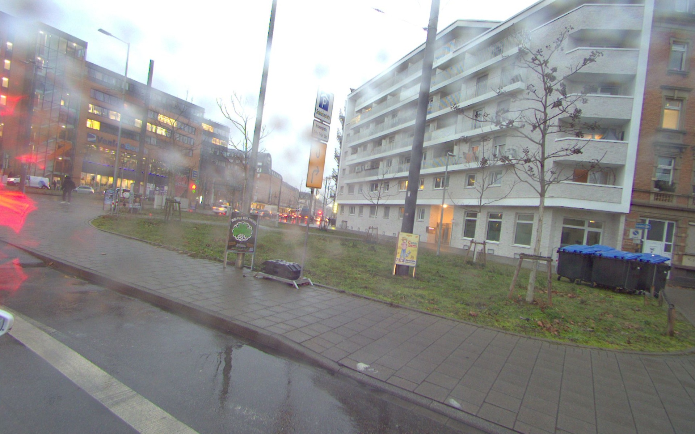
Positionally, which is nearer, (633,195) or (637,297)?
(637,297)

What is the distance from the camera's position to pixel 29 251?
7789 millimetres

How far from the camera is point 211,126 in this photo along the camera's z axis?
57.1 ft

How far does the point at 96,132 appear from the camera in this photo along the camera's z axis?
7858 cm

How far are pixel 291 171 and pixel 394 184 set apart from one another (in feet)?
121

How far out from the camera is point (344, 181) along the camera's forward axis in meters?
55.8

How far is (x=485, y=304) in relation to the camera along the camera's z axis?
749 cm

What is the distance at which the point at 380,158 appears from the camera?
153 feet

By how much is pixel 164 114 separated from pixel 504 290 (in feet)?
53.3

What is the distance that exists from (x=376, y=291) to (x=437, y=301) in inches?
50.4

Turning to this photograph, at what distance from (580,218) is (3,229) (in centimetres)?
2923

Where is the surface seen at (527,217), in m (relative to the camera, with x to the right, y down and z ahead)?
(13.84, -0.66, 27.65)

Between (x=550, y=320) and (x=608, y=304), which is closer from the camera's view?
(x=550, y=320)

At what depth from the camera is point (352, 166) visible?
5606 cm

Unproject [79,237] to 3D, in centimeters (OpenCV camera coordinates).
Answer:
(-746, 30, 989)

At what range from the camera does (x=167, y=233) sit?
44.1ft

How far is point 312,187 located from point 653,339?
668 centimetres

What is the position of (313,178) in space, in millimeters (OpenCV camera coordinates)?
(-705, -913, 7026)

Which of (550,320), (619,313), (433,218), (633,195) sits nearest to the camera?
(550,320)

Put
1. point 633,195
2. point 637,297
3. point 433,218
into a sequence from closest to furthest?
point 637,297, point 633,195, point 433,218

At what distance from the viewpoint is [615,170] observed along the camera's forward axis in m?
23.8

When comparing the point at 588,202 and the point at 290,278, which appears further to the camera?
the point at 588,202

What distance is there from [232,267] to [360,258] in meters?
5.95
